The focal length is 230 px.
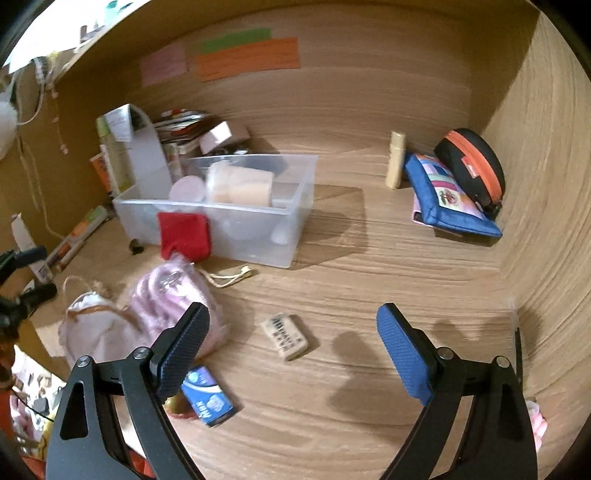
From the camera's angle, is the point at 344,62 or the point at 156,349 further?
the point at 344,62

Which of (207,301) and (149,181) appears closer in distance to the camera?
(207,301)

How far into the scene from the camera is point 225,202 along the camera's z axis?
21.3 cm

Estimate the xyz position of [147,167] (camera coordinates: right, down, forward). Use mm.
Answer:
(-291, -157, 371)

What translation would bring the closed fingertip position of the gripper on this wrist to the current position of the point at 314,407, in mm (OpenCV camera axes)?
(15, 82, 7)

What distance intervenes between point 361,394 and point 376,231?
0.20 m

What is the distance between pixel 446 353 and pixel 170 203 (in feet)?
0.85

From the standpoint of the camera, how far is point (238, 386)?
15.1 centimetres

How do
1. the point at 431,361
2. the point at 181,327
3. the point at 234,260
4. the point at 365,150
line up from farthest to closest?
1. the point at 365,150
2. the point at 234,260
3. the point at 181,327
4. the point at 431,361

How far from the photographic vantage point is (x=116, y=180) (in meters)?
0.36

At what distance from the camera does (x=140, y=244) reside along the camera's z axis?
0.29 m

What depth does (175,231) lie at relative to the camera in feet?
0.75

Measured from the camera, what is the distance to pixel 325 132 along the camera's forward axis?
1.261 ft

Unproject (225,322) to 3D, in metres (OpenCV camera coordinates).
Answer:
(-0.062, 0.072, 0.197)

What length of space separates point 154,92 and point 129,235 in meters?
0.37

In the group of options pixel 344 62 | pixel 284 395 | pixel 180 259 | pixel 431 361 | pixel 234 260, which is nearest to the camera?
pixel 431 361

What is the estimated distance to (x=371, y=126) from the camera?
0.35 m

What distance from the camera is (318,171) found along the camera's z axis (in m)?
0.44

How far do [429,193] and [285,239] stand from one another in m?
0.19

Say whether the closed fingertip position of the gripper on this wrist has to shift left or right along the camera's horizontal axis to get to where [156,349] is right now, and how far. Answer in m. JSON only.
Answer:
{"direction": "left", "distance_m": 0.051}

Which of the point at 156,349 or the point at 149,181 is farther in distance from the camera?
the point at 149,181

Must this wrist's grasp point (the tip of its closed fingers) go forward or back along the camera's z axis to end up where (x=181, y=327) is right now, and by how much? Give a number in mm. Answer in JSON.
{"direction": "back", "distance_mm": 46}

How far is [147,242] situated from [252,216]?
0.628 ft

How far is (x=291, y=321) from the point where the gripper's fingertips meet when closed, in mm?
63

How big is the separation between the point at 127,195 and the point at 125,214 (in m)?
0.03

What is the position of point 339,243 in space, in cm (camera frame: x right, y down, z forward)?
(5.7, -0.2, 27.2)

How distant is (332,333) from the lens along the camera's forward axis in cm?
18.4
